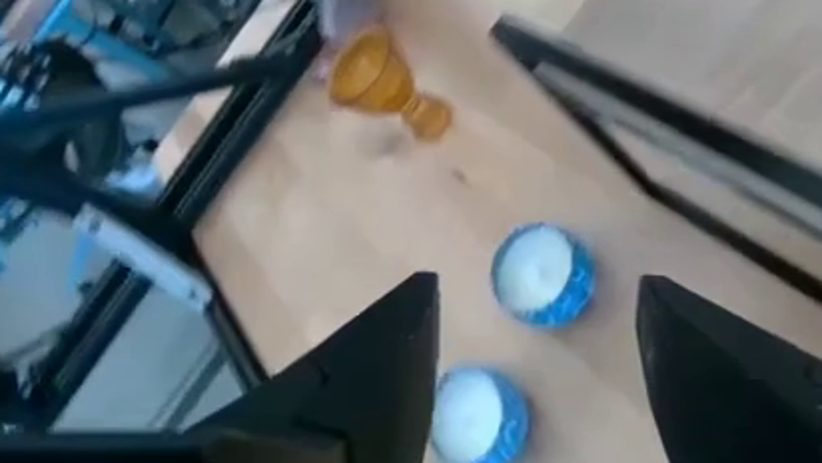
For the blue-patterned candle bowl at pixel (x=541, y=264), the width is 2.6 inches.
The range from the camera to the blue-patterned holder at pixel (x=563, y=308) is 15.1 inches.
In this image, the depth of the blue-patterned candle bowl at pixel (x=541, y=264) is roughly 15.7 inches.
